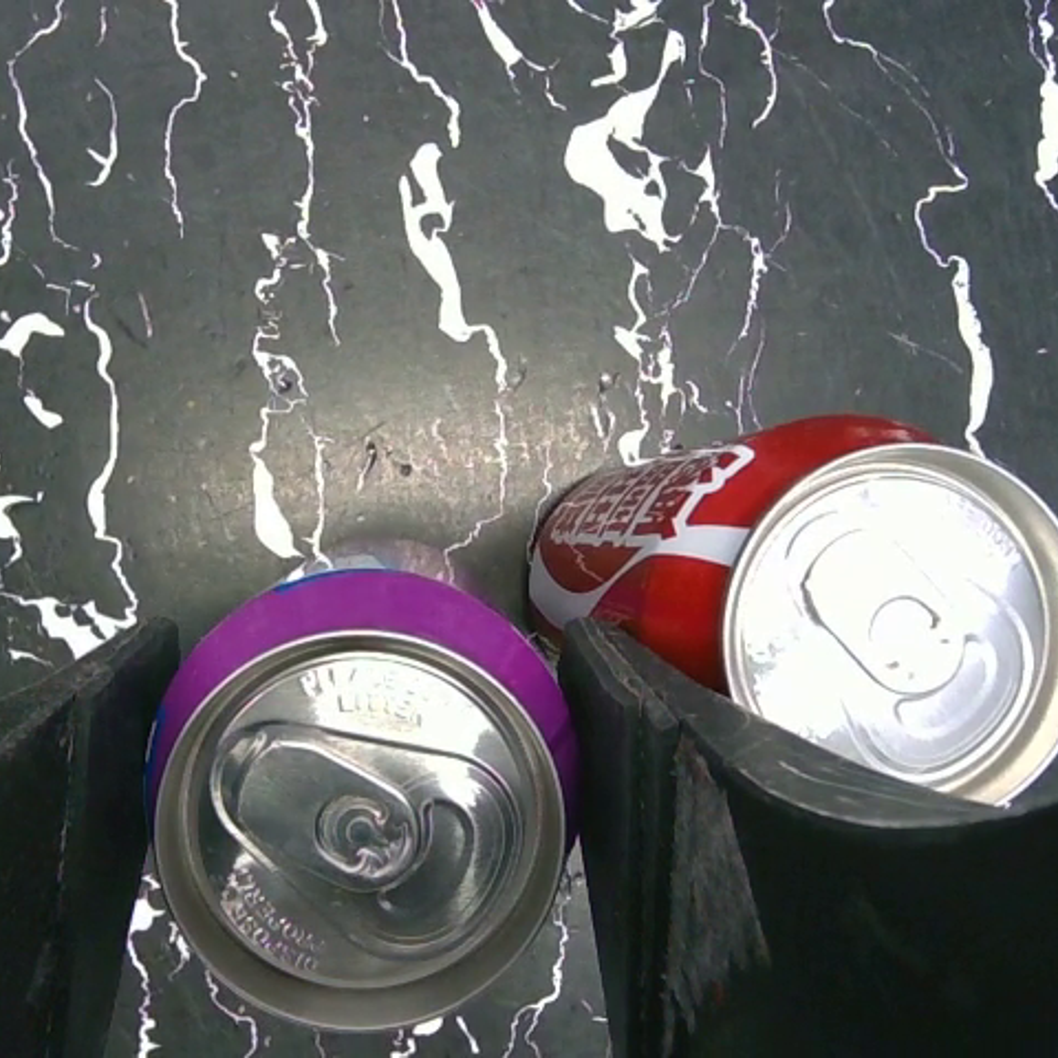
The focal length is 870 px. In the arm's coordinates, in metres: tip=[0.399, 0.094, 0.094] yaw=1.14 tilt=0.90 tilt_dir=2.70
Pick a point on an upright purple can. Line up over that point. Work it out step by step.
Upright purple can: at (360, 825)
Where the gripper would land: (375, 634)
Gap right in the image ≈ -0.002 m
Gap up in the image ≈ -0.021 m
Image right, in the arm's axes = (cos(yaw), sin(yaw)) = (cos(1.14), sin(1.14)) = (0.418, 0.909)
Image up, in the arm's axes = (-sin(yaw), cos(yaw)) = (-0.909, 0.418)
Move = gap right × image right + gap up × image up = -0.002 × (0.418, 0.909) + (-0.021) × (-0.909, 0.418) = (0.018, -0.011) m
New position = tip + move = (0.399, 0.094) + (0.018, -0.011) = (0.417, 0.083) m
Distance to move = √(0.018² + (-0.011)²) = 0.021 m
Lined up to begin with (within 0.02 m)? 0.021 ≥ 0.02, so no
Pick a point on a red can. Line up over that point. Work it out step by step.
Red can: at (884, 609)
Where the gripper would land: (375, 634)
Gap right in the image ≈ 0.070 m
Gap up in the image ≈ 0.007 m
Image right, in the arm's axes = (cos(yaw), sin(yaw)) = (cos(1.14), sin(1.14)) = (0.418, 0.909)
Image up, in the arm's axes = (-sin(yaw), cos(yaw)) = (-0.909, 0.418)
Move = gap right × image right + gap up × image up = 0.070 × (0.418, 0.909) + 0.007 × (-0.909, 0.418) = (0.023, 0.067) m
New position = tip + move = (0.399, 0.094) + (0.023, 0.067) = (0.422, 0.161) m
Distance to move = √(0.023² + 0.067²) = 0.071 m
Lined up to begin with (within 0.02 m)? 0.071 ≥ 0.02, so no
